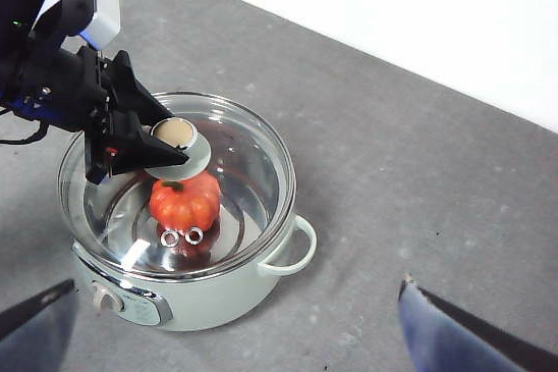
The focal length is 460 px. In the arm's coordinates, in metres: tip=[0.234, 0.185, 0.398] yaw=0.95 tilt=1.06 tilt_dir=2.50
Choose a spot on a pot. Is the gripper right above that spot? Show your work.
Pot: pixel (203, 302)
Going straight down, the gripper lands: below the image
Offset right in the image ≈ -0.019 m
Offset up in the image ≈ 0.142 m
Image right, in the arm's axes = (cos(yaw), sin(yaw)) = (cos(0.95), sin(0.95)) = (0.582, 0.813)
Image up, in the arm's axes = (-sin(yaw), cos(yaw)) = (-0.813, 0.582)
Move = offset right × image right + offset up × image up = -0.019 × (0.582, 0.813) + 0.142 × (-0.813, 0.582) = (-0.127, 0.067) m
New position = tip + move = (0.234, 0.185) + (-0.127, 0.067) = (0.107, 0.252) m
Distance to move = √((-0.127)² + 0.067²) = 0.144 m
Lined up (within 0.02 m)? 0.144 ≥ 0.02, so no
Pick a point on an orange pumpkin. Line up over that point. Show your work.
Orange pumpkin: pixel (183, 202)
Going straight down, the gripper lands: below the image
Offset right in the image ≈ -0.046 m
Offset up in the image ≈ 0.249 m
Image right, in the arm's axes = (cos(yaw), sin(yaw)) = (cos(0.95), sin(0.95)) = (0.582, 0.813)
Image up, in the arm's axes = (-sin(yaw), cos(yaw)) = (-0.813, 0.582)
Move = offset right × image right + offset up × image up = -0.046 × (0.582, 0.813) + 0.249 × (-0.813, 0.582) = (-0.229, 0.108) m
New position = tip + move = (0.234, 0.185) + (-0.229, 0.108) = (0.005, 0.293) m
Distance to move = √((-0.229)² + 0.108²) = 0.253 m
Lined up before moving (within 0.02 m)? 0.253 ≥ 0.02, so no
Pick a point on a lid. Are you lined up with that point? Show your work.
Lid: pixel (242, 174)
Going straight down, the gripper lands: below the image
Offset right in the image ≈ 0.018 m
Offset up in the image ≈ 0.318 m
Image right, in the arm's axes = (cos(yaw), sin(yaw)) = (cos(0.95), sin(0.95)) = (0.582, 0.813)
Image up, in the arm's axes = (-sin(yaw), cos(yaw)) = (-0.813, 0.582)
Move = offset right × image right + offset up × image up = 0.018 × (0.582, 0.813) + 0.318 × (-0.813, 0.582) = (-0.248, 0.200) m
New position = tip + move = (0.234, 0.185) + (-0.248, 0.200) = (-0.014, 0.385) m
Distance to move = √((-0.248)² + 0.200²) = 0.319 m
Lined up (within 0.02 m)? 0.319 ≥ 0.02, so no
